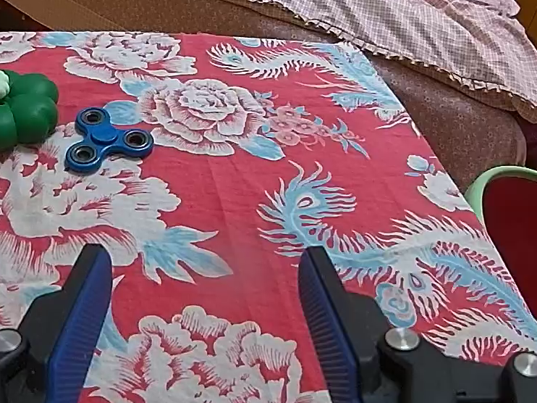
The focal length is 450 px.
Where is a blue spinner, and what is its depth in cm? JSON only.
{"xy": [108, 143], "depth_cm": 34.8}
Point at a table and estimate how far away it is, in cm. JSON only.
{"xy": [216, 169], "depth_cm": 35.7}
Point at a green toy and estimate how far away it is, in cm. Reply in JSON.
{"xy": [6, 111], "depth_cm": 33.0}
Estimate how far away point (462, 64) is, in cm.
72.2
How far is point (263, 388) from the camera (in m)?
0.228
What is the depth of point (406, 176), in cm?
38.5
